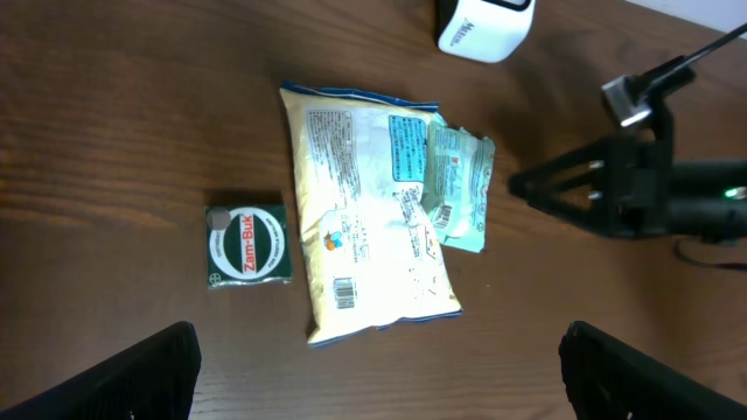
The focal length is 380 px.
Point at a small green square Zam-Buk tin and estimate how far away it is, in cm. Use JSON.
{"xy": [248, 228], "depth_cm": 29.4}
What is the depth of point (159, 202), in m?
0.299
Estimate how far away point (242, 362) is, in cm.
30.0
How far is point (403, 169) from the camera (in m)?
0.295
